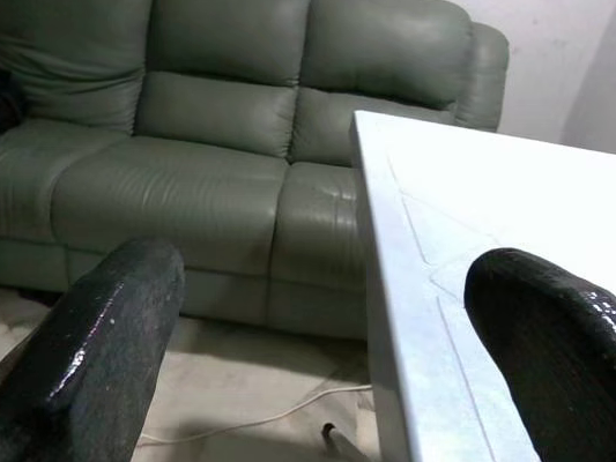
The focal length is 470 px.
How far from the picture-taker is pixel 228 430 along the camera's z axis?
39.33 inches

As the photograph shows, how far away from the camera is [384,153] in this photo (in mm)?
600

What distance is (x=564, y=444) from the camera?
0.239ft

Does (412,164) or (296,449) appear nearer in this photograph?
(412,164)

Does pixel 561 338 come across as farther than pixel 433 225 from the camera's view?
No

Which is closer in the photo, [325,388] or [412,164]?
[412,164]

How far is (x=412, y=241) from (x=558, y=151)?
1.809 ft

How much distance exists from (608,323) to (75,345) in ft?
0.24

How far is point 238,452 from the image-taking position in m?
0.96

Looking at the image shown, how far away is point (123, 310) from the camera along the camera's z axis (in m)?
0.07

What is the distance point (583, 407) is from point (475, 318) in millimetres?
32

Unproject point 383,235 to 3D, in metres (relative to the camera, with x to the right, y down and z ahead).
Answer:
(0.059, 0.003, 0.369)

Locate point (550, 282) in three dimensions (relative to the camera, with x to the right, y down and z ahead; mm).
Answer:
(40, 8, 78)

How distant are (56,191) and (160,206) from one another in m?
0.23

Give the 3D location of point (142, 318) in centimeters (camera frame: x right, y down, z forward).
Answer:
(-2.7, 1.4, 7.6)

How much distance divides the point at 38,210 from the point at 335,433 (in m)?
0.82

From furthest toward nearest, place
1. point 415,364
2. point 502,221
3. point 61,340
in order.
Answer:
1. point 502,221
2. point 415,364
3. point 61,340

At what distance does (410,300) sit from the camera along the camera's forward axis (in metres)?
0.29

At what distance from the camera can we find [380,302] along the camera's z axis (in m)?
0.29

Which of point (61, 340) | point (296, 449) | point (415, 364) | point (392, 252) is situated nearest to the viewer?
point (61, 340)

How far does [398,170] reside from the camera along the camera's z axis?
0.54 m

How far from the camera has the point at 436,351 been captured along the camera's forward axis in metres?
0.25
